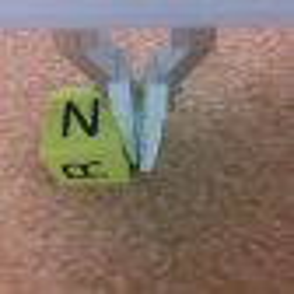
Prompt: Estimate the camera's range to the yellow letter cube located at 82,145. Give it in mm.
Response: 224 millimetres

